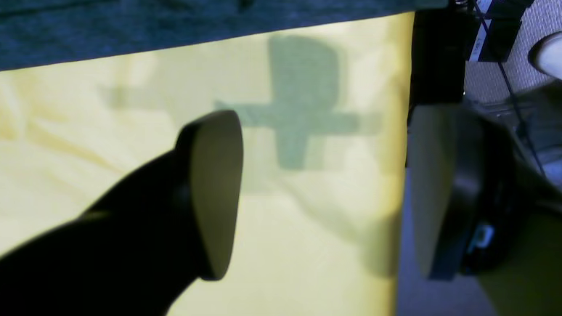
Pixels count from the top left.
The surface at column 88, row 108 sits 189 millimeters from the camera.
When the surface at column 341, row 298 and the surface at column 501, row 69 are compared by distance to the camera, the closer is the surface at column 341, row 298.
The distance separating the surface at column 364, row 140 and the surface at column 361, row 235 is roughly 64 millimeters.
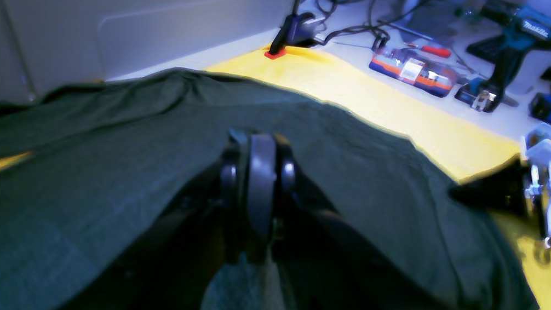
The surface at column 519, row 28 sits 641 millimeters from the camera.
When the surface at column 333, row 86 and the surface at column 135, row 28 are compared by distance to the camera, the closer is the surface at column 135, row 28.
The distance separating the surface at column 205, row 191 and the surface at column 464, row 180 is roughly 546 millimeters.
